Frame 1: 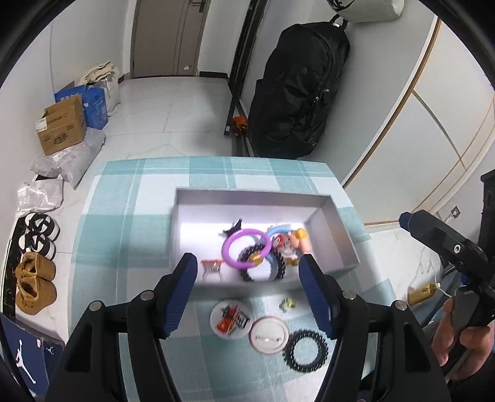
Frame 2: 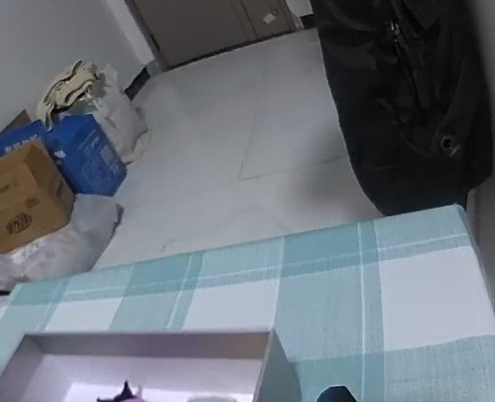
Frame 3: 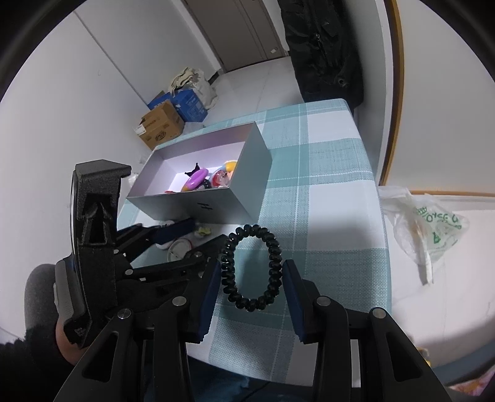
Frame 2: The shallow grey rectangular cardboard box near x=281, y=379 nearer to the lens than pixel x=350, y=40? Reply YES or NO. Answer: YES
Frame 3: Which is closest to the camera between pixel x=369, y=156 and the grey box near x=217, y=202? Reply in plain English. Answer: Pixel x=369, y=156 and the grey box near x=217, y=202 differ in depth, and the closer of them is the grey box near x=217, y=202.
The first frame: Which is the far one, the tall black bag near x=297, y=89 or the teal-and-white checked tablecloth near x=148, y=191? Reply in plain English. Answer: Looking at the tall black bag near x=297, y=89 and the teal-and-white checked tablecloth near x=148, y=191, the one further back is the tall black bag.
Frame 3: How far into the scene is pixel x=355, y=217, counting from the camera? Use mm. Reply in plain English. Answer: Seen from the camera, pixel x=355, y=217 lies at a depth of 161 millimetres.
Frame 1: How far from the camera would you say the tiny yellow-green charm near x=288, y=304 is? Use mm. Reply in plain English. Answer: Looking through the camera, the tiny yellow-green charm near x=288, y=304 is about 187 millimetres away.
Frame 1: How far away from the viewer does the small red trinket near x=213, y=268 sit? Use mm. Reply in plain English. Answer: The small red trinket near x=213, y=268 sits 194 millimetres from the camera.
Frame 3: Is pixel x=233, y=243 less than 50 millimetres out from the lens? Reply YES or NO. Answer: NO
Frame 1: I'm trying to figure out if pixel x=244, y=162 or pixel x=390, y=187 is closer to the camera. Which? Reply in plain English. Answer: Out of pixel x=244, y=162 and pixel x=390, y=187, closest to the camera is pixel x=244, y=162.
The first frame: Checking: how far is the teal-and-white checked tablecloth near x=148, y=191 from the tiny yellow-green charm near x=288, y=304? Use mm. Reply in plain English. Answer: A string stretched from the teal-and-white checked tablecloth near x=148, y=191 to the tiny yellow-green charm near x=288, y=304 would measure 229 millimetres.
